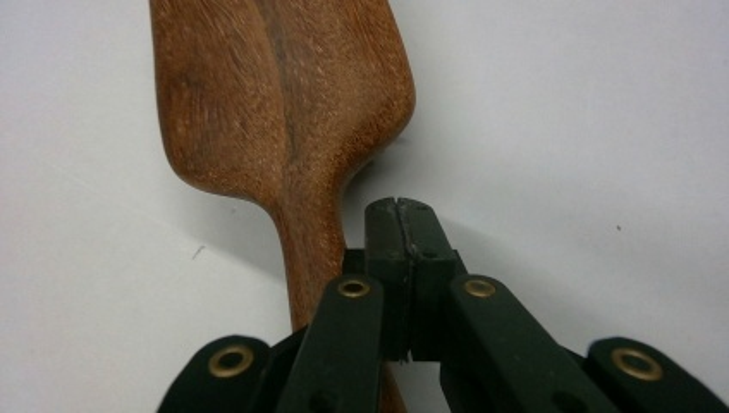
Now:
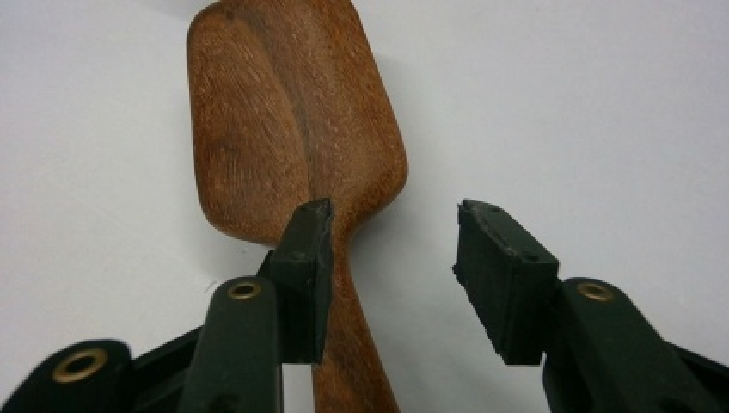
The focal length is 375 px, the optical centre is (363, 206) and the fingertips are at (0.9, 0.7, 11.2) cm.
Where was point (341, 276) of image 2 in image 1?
[328, 232]
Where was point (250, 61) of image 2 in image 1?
out of view
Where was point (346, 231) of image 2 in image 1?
[334, 178]
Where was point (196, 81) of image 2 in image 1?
[156, 4]
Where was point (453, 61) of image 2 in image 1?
out of view
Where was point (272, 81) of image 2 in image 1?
out of view
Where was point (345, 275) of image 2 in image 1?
[333, 231]
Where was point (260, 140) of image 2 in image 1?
[227, 69]
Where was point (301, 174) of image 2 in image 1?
[276, 109]
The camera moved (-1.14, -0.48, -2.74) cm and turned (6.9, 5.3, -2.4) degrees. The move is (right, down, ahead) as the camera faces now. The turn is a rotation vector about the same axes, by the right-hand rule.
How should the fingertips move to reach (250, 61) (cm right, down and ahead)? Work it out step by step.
In image 1: out of view, so can't triangulate
Estimated depth ~ 15.3 cm
Right of the camera = (x - centre x) * depth / focal length = (250 - 363) * 15.3 / 375 = -4.6 cm
Down from the camera = (y - centre y) * depth / focal length = (61 - 206) * 15.3 / 375 = -5.9 cm
Offset = (right, down, depth) - fingertips = (-4.6, -5.9, 15.3) - (0.9, 0.7, 11.2) = (-5.5, -6.6, 4.1) cm
Would the fingertips close on that exact spot? no
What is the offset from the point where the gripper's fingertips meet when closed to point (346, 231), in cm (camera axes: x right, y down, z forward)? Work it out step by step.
In image 1: (334, 178)
Lens distortion: small
With the camera's turn undone = (334, 178) rotated by (-6.9, -5.3, 2.4) degrees = (299, 221)
Shift in x = 299 - 346 = -47 px
Pixels from centre = 299 - 363 = -64 px
Depth = (focal length * move right - pixels from centre * move ahead) / shift = (375 * (-1.14) - (-64) * (-2.74)) / (-47) = (-427.5 - 175.36) / (-47) = -602.86 / (-47) = 12.8 cm
Right of the camera = (x - centre x) * depth / focal length = (346 - 363) * 12.8 / 375 = -0.6 cm
Down from the camera = (y - centre y) * depth / focal length = (231 - 206) * 12.8 / 375 = 0.9 cm
Offset = (right, down, depth) - fingertips = (-0.6, 0.9, 12.8) - (0.9, 0.7, 11.2) = (-1.5, 0.2, 1.6) cm
Would the fingertips close on that exact spot? maybe
